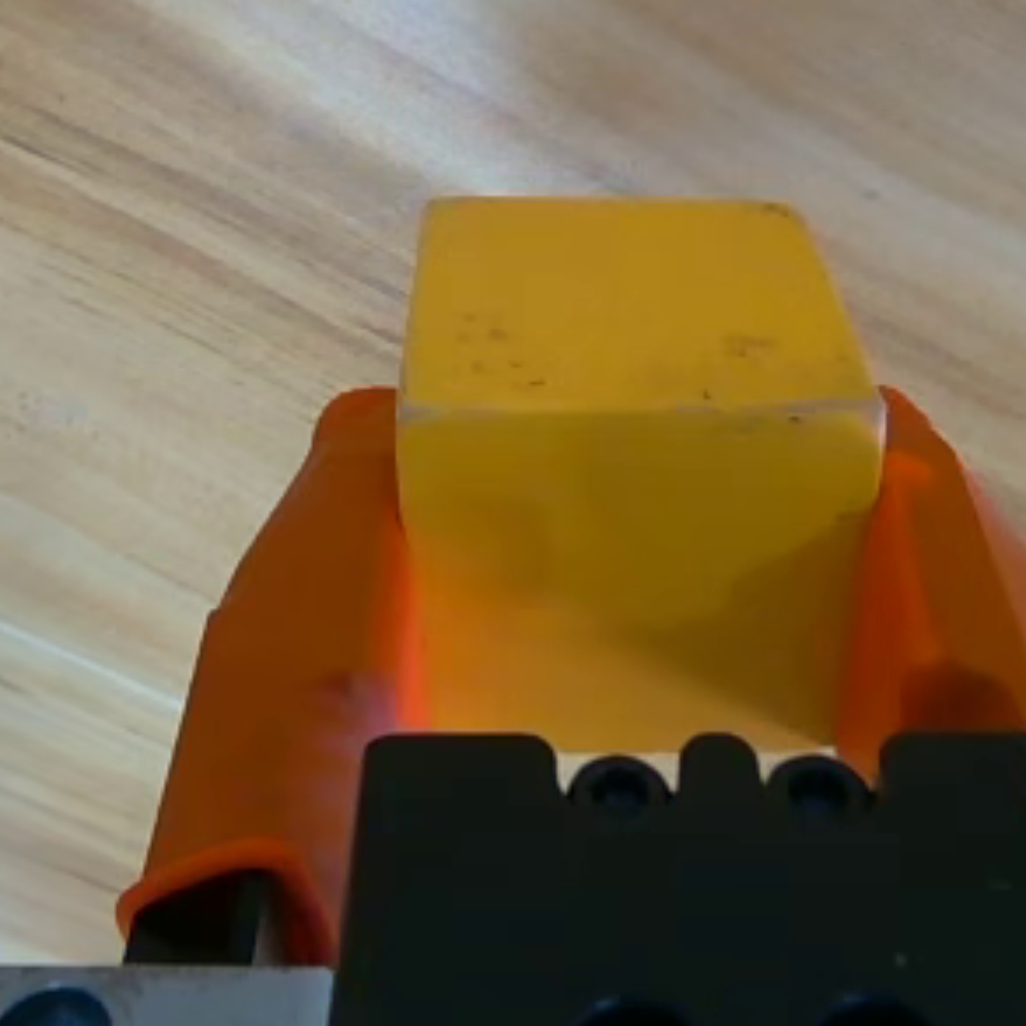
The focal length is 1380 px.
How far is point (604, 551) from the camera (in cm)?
12.1
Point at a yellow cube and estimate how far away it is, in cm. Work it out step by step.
Position in the image: (639, 390)
Endpoints: (400, 474), (877, 474)
Span in the image = 877 − 400 = 477 px
Physical span ≈ 4.1 cm
Depth = focal length × physical span ÷ span in the image = 1380 × 4.1 ÷ 477 = 11.9 cm
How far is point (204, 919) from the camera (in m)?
0.089
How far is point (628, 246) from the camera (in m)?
0.134
